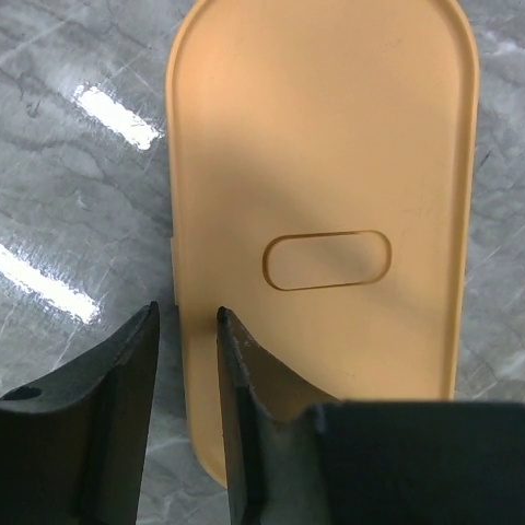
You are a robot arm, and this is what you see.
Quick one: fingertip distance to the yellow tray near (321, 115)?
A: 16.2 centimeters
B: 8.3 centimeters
B
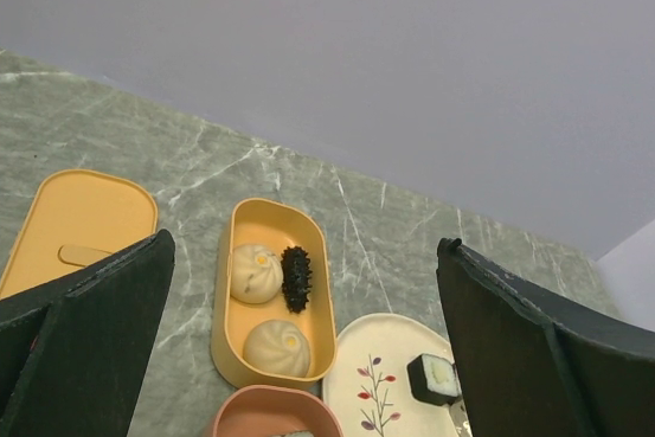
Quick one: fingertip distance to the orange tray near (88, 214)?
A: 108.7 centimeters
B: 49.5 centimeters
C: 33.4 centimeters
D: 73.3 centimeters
C
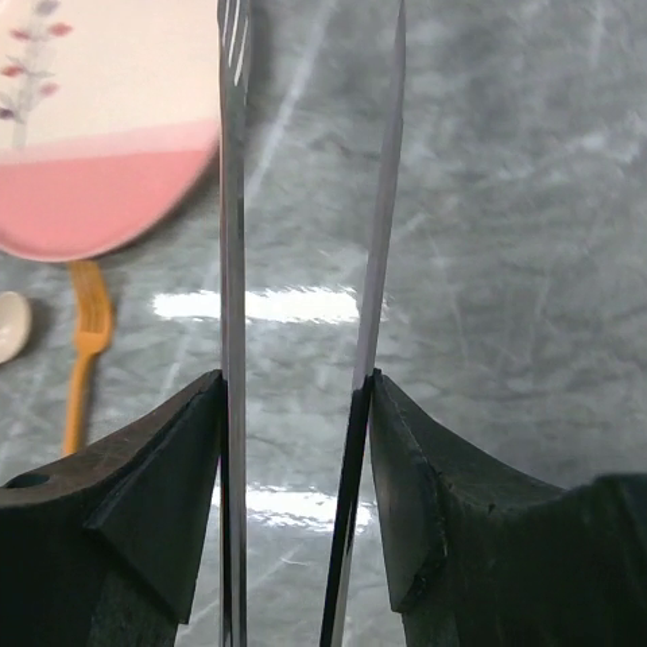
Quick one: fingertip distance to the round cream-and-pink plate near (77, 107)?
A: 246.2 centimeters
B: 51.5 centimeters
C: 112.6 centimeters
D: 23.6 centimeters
D
